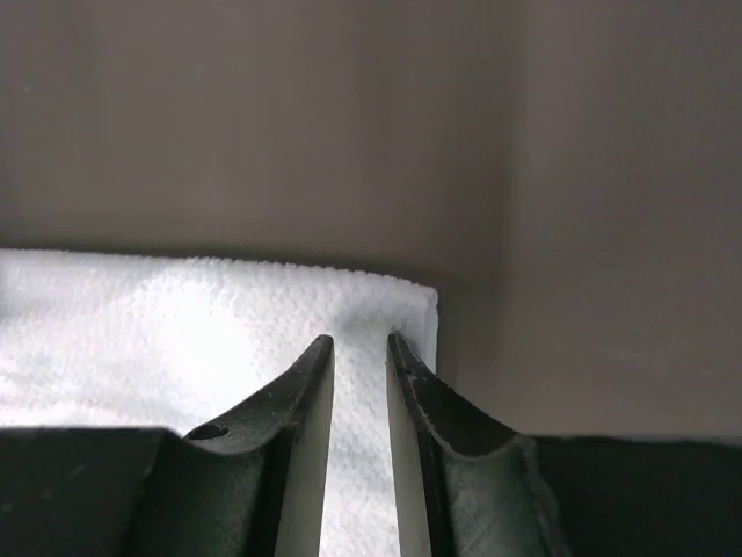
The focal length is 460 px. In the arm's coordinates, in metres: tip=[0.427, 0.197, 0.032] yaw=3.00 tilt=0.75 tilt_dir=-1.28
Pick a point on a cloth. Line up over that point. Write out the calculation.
Cloth: at (175, 326)
Going straight down, the gripper lands at: (366, 337)
Offset right in the image ≈ -0.080 m
Offset up in the image ≈ -0.005 m (as if seen from straight overhead; perspective puts the point's pixel above the landing spot)
Image right, in the arm's axes = (cos(yaw), sin(yaw)) = (cos(3.00), sin(3.00)) = (-0.990, 0.141)
Image up, in the arm's axes = (-sin(yaw), cos(yaw)) = (-0.141, -0.990)
Move = offset right × image right + offset up × image up = -0.080 × (-0.990, 0.141) + (-0.005) × (-0.141, -0.990) = (0.080, -0.006) m
New position = tip + move = (0.427, 0.197) + (0.080, -0.006) = (0.507, 0.191) m
Distance to move = √(0.080² + (-0.006)²) = 0.080 m
Lined up before the move (within 0.02 m)? 0.080 ≥ 0.02, so no
